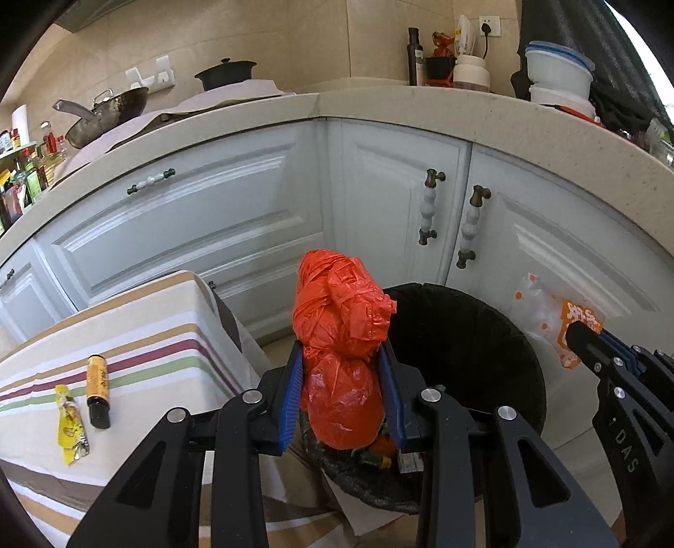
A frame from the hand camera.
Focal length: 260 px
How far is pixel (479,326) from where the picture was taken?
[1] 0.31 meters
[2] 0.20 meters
1
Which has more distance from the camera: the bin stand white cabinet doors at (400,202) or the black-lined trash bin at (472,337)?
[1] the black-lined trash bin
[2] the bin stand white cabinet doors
2
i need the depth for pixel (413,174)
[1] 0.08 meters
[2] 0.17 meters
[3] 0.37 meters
3
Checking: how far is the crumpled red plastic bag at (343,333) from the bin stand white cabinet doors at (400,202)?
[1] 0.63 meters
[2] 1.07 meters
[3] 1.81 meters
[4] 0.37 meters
4
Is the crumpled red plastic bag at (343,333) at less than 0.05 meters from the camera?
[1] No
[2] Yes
1
